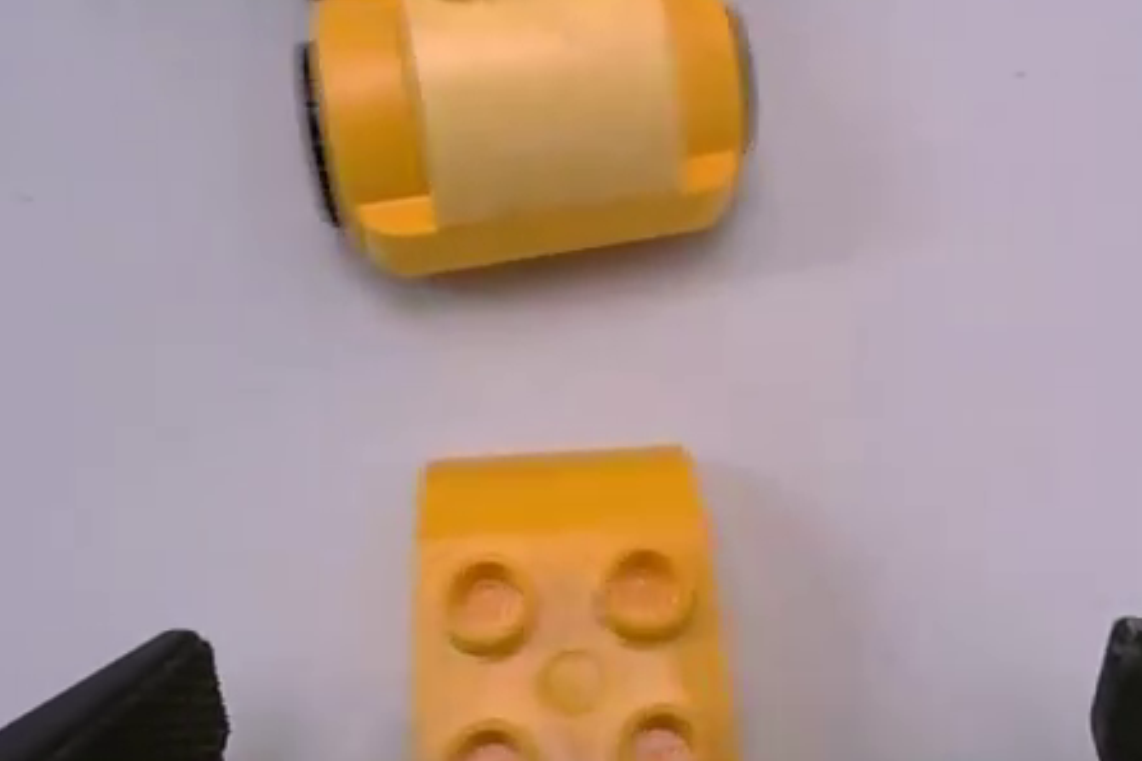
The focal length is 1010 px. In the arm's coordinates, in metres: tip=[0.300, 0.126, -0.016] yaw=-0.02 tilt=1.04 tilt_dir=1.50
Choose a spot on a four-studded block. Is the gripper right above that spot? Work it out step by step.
Four-studded block: at (576, 690)
Going straight down, the gripper lands at: (654, 689)
Gap right in the image ≈ -0.008 m
Gap up in the image ≈ 0.000 m
Image right, in the arm's axes = (cos(yaw), sin(yaw)) = (cos(-0.02), sin(-0.02)) = (1.000, -0.020)
Image up, in the arm's axes = (-sin(yaw), cos(yaw)) = (0.020, 1.000)
Move = gap right * image right + gap up * image up = -0.008 * (1.000, -0.020) + 0.000 * (0.020, 1.000) = (-0.008, 0.000) m
New position = tip + move = (0.300, 0.126) + (-0.008, 0.000) = (0.292, 0.126) m
Distance to move = sqrt((-0.008)^2 + 0.000^2) = 0.008 m
Lined up (within 0.02 m)? 0.008 < 0.02, so yes
